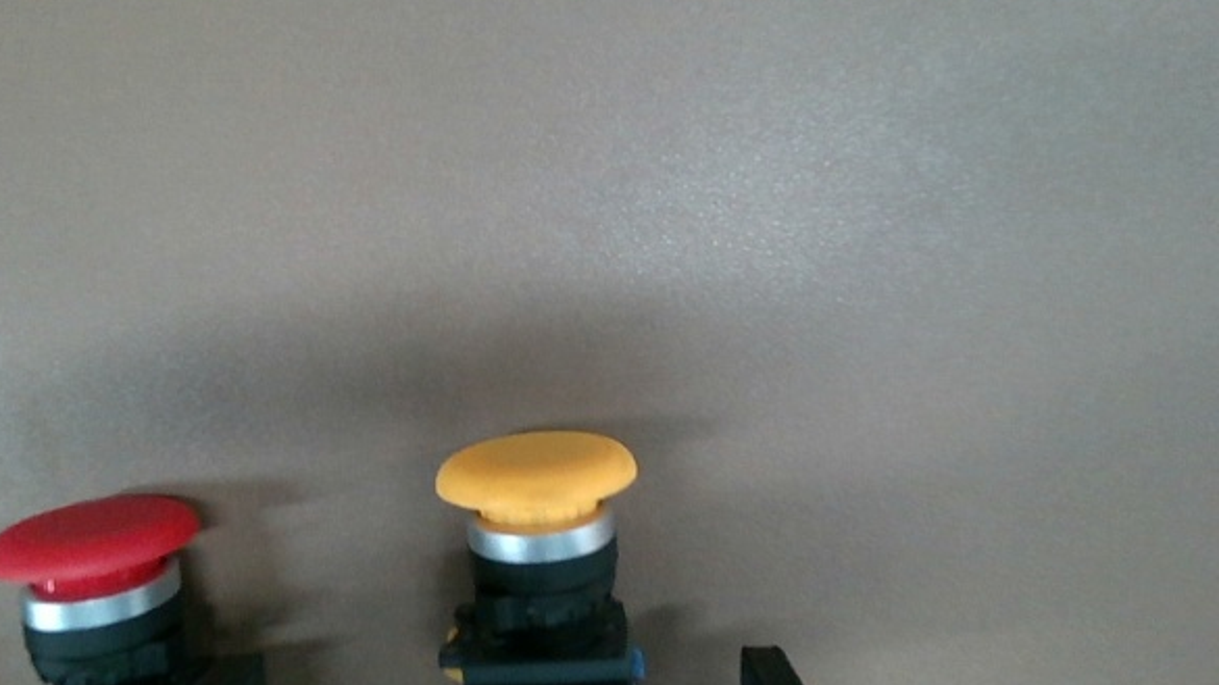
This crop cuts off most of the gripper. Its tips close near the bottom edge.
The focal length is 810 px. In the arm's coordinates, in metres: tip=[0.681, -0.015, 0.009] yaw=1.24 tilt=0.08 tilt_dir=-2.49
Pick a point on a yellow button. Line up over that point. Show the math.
Yellow button: pixel (536, 590)
Spot straight below the gripper: (503, 665)
Gap right in the picture ≈ 0.008 m
Gap up in the picture ≈ 0.017 m
Picture right, in the arm's axes = (cos(yaw), sin(yaw)) = (cos(1.24), sin(1.24)) = (0.325, 0.946)
Picture up, in the arm's axes = (-sin(yaw), cos(yaw)) = (-0.946, 0.325)
Move = gap right × picture right + gap up × picture up = 0.008 × (0.325, 0.946) + 0.017 × (-0.946, 0.325) = (-0.013, 0.013) m
Goal = tip + move = (0.681, -0.015) + (-0.013, 0.013) = (0.668, -0.002) m
Length of the move = √((-0.013)² + 0.013²) = 0.018 m
Lined up to begin with (within 0.02 m)? 0.018 < 0.02, so yes
